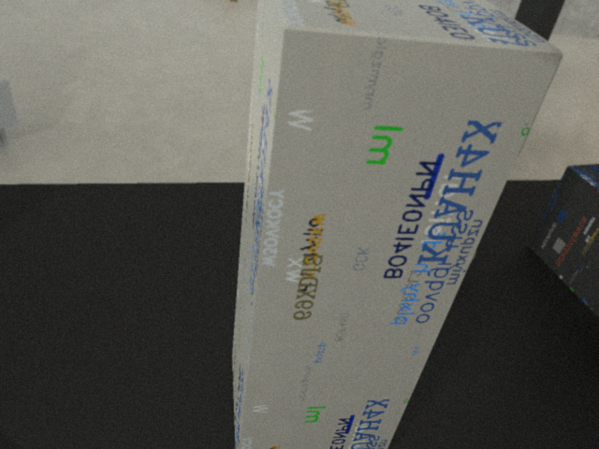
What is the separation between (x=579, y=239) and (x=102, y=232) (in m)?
0.328

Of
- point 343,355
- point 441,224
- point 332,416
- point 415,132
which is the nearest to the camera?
point 415,132

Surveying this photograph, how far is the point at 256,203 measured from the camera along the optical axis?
6.18 inches

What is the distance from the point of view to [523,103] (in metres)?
0.124

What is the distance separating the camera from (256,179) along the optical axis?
158 mm

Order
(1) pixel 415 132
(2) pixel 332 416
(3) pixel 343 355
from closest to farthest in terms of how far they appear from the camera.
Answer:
(1) pixel 415 132 → (3) pixel 343 355 → (2) pixel 332 416

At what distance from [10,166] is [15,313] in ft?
4.592

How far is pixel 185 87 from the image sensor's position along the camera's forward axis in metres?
2.071

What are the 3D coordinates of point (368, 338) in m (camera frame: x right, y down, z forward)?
(0.024, 0.039, 0.174)

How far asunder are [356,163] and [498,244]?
0.985 ft

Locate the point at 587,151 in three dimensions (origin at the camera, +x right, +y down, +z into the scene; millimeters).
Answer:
(1178, -301, 2075)

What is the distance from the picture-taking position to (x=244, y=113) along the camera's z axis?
195.1cm

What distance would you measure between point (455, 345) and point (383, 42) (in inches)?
9.37

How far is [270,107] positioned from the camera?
126 mm

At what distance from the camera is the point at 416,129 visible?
0.125 m

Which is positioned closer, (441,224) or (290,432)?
(441,224)

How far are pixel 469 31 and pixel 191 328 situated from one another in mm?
225

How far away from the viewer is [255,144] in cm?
16.4

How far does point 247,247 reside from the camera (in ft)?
0.621

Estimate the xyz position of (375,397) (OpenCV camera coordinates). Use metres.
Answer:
(0.030, 0.067, 0.197)

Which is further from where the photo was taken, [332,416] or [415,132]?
[332,416]

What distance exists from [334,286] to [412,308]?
0.098ft
